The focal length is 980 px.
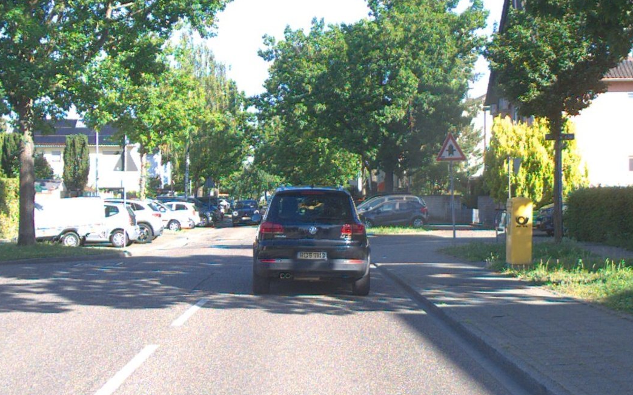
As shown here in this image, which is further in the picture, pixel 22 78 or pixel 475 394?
pixel 22 78

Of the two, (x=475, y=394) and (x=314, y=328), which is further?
(x=314, y=328)

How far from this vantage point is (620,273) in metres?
16.0

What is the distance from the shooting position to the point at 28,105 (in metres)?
26.9

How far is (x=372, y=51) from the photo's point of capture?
5418cm

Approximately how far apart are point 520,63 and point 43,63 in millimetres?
12173

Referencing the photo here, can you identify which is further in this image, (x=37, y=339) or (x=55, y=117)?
(x=55, y=117)

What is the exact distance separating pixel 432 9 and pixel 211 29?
37321 mm

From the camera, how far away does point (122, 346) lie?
9.73 metres

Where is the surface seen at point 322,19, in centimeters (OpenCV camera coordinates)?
(35, -981, 5630)

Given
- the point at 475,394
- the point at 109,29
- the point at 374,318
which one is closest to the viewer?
the point at 475,394

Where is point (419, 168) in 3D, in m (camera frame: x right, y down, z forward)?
(6.90, -1.87, 65.94)

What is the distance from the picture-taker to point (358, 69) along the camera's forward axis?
174 feet

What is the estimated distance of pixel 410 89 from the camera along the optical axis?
163ft

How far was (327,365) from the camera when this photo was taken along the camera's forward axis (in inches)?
345

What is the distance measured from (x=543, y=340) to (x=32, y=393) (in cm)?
486

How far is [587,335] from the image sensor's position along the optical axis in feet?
32.0

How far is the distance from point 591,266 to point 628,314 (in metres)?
6.72

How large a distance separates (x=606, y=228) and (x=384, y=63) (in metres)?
27.2

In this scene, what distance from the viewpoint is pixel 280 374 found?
26.9ft

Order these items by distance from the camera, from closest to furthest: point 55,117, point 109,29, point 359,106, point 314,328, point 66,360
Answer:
point 66,360
point 314,328
point 109,29
point 55,117
point 359,106

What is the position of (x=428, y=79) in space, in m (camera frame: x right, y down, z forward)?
(6.10, -6.13, 53.32)

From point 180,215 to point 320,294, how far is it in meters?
36.6
